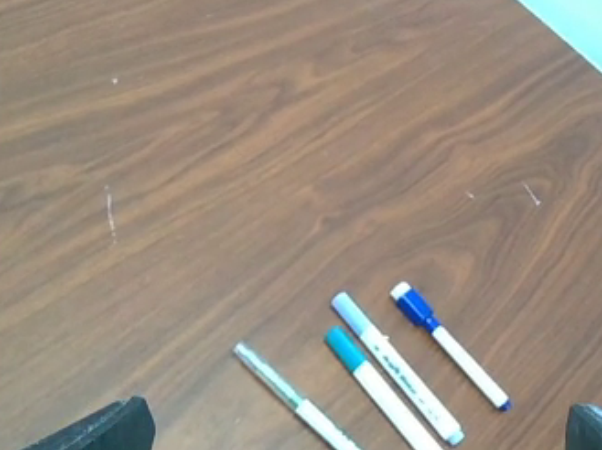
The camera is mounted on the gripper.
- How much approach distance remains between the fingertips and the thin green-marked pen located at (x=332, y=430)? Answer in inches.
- Approx. 5.7 in.
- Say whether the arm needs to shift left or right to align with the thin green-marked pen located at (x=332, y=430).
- The answer is left.
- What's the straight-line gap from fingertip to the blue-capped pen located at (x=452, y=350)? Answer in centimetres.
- Around 34.0 cm to the blue-capped pen located at (x=452, y=350).
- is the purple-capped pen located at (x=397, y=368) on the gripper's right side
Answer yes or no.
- yes
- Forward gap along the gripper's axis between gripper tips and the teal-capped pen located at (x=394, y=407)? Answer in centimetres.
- About 16.7 cm, forward only.
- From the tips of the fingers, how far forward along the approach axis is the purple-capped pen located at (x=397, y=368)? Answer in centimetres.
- The purple-capped pen located at (x=397, y=368) is 19.3 cm ahead.
